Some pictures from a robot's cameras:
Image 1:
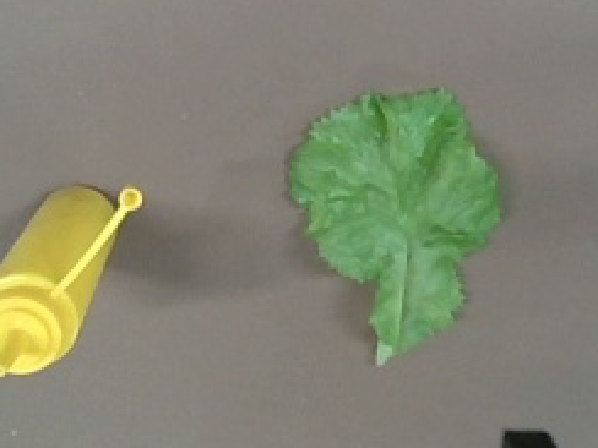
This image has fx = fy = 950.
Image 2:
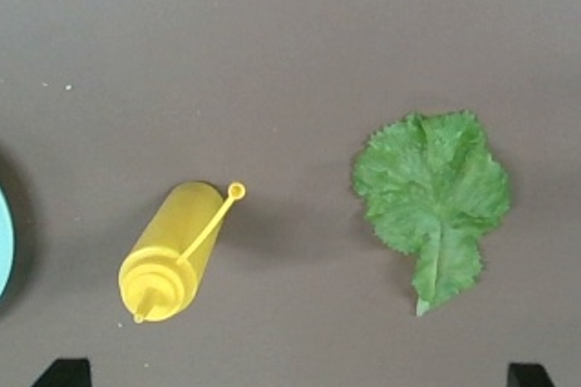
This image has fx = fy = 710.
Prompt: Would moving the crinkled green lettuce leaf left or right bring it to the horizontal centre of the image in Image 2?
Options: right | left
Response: left

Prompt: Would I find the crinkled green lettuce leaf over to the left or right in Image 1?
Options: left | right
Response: right

